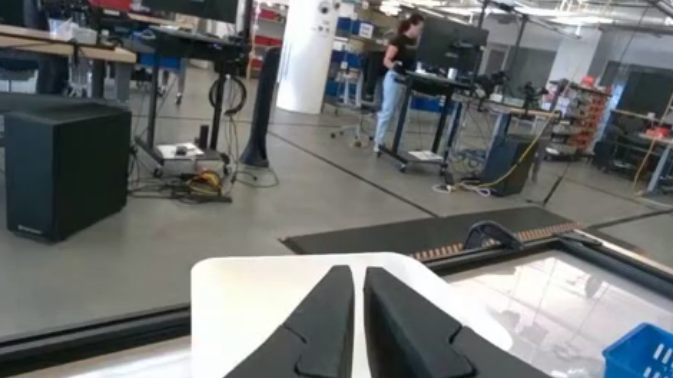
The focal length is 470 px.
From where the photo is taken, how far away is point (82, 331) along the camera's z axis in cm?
33.5

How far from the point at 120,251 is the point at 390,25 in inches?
191.06

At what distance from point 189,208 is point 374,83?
319.1 cm

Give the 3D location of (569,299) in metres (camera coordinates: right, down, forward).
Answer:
(0.295, 0.141, 0.593)

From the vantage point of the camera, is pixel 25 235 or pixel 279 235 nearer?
pixel 25 235

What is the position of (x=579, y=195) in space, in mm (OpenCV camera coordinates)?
(2564, 72, 4991)

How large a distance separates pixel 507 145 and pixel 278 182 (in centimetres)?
235.4

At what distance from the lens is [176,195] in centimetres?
301.5

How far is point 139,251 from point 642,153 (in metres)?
5.462

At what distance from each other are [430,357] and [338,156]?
4.724 meters

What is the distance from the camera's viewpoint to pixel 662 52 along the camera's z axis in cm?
511.4

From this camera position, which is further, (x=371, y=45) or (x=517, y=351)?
(x=371, y=45)

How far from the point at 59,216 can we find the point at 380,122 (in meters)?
3.546

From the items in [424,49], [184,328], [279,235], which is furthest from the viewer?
[424,49]

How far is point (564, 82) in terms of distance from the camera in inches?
208.02

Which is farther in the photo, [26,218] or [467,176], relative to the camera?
[467,176]

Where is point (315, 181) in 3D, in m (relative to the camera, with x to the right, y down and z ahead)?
(-0.179, -0.064, 3.904)

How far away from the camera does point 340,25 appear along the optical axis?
6198mm

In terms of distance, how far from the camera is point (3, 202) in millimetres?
2415

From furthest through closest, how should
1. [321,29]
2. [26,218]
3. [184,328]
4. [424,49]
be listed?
[321,29]
[424,49]
[26,218]
[184,328]

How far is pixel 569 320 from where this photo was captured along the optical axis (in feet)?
1.768

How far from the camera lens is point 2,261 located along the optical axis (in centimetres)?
189.6

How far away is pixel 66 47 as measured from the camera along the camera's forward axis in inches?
95.58
